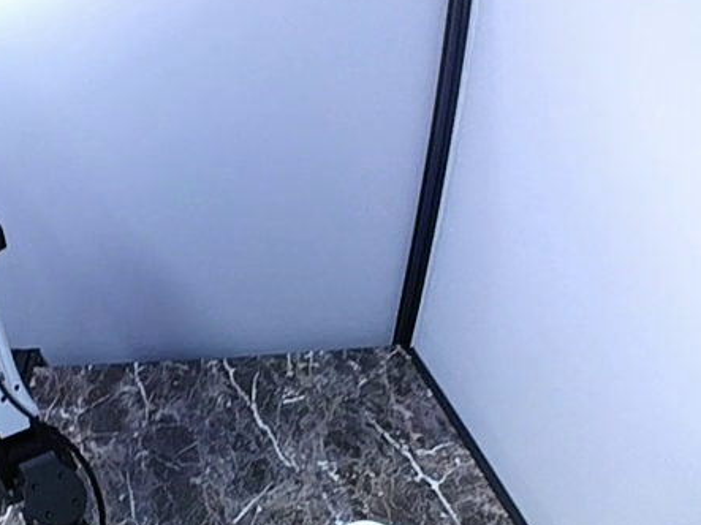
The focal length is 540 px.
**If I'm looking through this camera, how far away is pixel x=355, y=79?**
86.4 centimeters

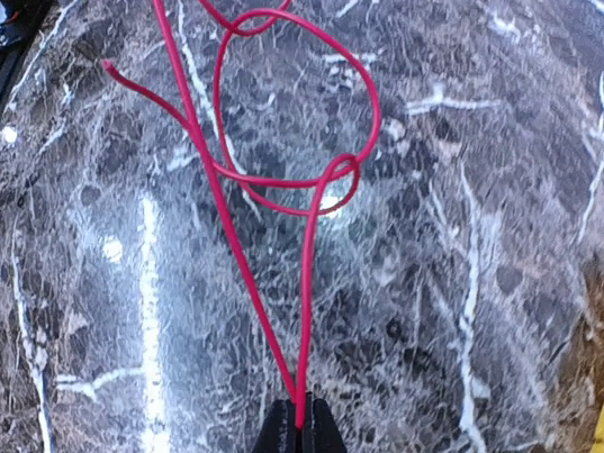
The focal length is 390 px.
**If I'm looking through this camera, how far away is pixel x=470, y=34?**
25.6 centimeters

